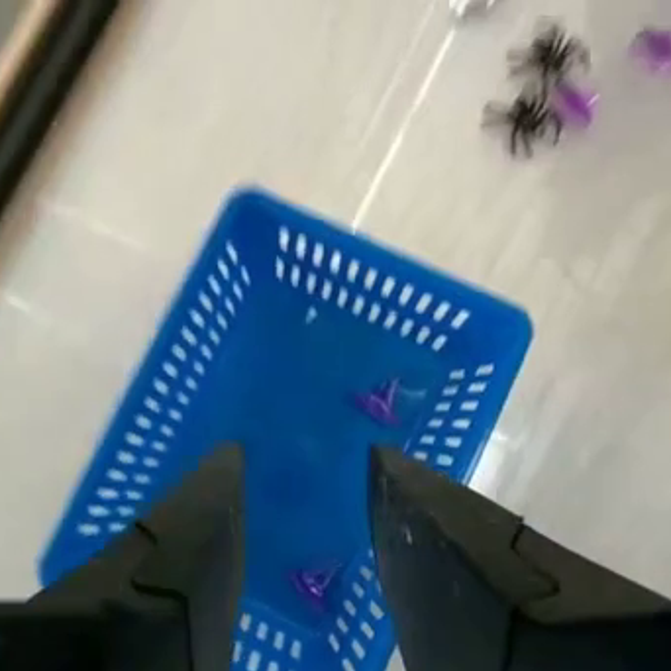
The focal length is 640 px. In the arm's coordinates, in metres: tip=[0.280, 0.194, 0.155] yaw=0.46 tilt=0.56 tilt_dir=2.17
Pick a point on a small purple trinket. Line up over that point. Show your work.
Small purple trinket: pixel (658, 48)
Spot straight below the gripper: (311, 485)
Gap right in the picture ≈ 0.158 m
Gap up in the picture ≈ 0.191 m
Picture right, in the arm's axes = (cos(yaw), sin(yaw)) = (cos(0.46), sin(0.46)) = (0.896, 0.444)
Picture up, in the arm's axes = (-sin(yaw), cos(yaw)) = (-0.444, 0.896)
Move = gap right * picture right + gap up * picture up = 0.158 * (0.896, 0.444) + 0.191 * (-0.444, 0.896) = (0.057, 0.241) m
Target = tip + move = (0.280, 0.194) + (0.057, 0.241) = (0.337, 0.435) m
Distance to move = sqrt(0.057^2 + 0.241^2) = 0.248 m
Already lined up (within 0.02 m)? 0.248 >= 0.02, so no
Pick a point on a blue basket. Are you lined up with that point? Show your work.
Blue basket: pixel (312, 320)
Spot straight below the gripper: (311, 485)
Gap right in the picture ≈ 0.002 m
Gap up in the picture ≈ 0.068 m
Picture right, in the arm's axes = (cos(yaw), sin(yaw)) = (cos(0.46), sin(0.46)) = (0.896, 0.444)
Picture up, in the arm's axes = (-sin(yaw), cos(yaw)) = (-0.444, 0.896)
Move = gap right * picture right + gap up * picture up = 0.002 * (0.896, 0.444) + 0.068 * (-0.444, 0.896) = (-0.028, 0.062) m
Target = tip + move = (0.280, 0.194) + (-0.028, 0.062) = (0.252, 0.256) m
Distance to move = sqrt((-0.028)^2 + 0.062^2) = 0.068 m
Lined up (within 0.02 m)? 0.068 >= 0.02, so no
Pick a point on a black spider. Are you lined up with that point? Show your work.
Black spider: pixel (526, 116)
Spot straight below the gripper: (311, 485)
Gap right in the picture ≈ 0.098 m
Gap up in the picture ≈ 0.159 m
Picture right, in the arm's axes = (cos(yaw), sin(yaw)) = (cos(0.46), sin(0.46)) = (0.896, 0.444)
Picture up, in the arm's axes = (-sin(yaw), cos(yaw)) = (-0.444, 0.896)
Move = gap right * picture right + gap up * picture up = 0.098 * (0.896, 0.444) + 0.159 * (-0.444, 0.896) = (0.017, 0.186) m
Target = tip + move = (0.280, 0.194) + (0.017, 0.186) = (0.297, 0.380) m
Distance to move = sqrt(0.017^2 + 0.186^2) = 0.187 m
Lined up (within 0.02 m)? 0.187 >= 0.02, so no
